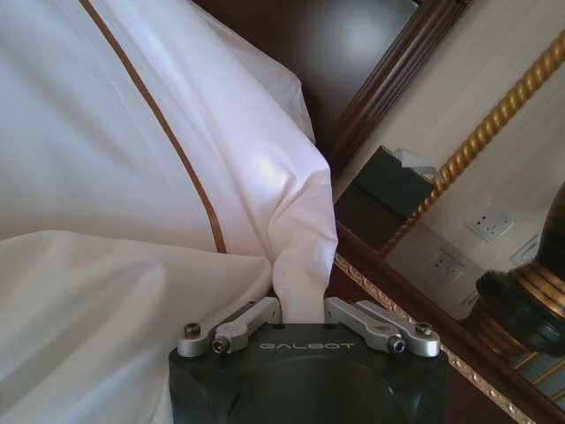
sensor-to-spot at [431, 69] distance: 83.5 centimetres
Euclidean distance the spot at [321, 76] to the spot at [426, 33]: 25.7 centimetres
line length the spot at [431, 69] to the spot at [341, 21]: 24.9 centimetres
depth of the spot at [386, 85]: 82.4 centimetres
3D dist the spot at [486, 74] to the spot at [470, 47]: 7.5 centimetres
